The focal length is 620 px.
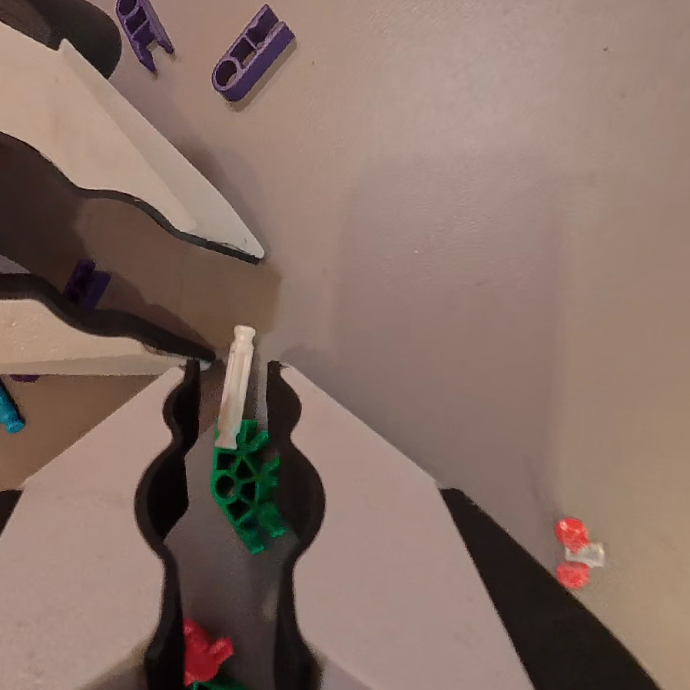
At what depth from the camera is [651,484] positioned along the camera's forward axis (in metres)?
0.14

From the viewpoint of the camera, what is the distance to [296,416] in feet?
0.37

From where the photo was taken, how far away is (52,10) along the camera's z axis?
5.41 inches

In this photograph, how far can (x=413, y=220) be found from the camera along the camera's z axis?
161 millimetres

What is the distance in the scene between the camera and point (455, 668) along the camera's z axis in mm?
68

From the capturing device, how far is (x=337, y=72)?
0.17 metres
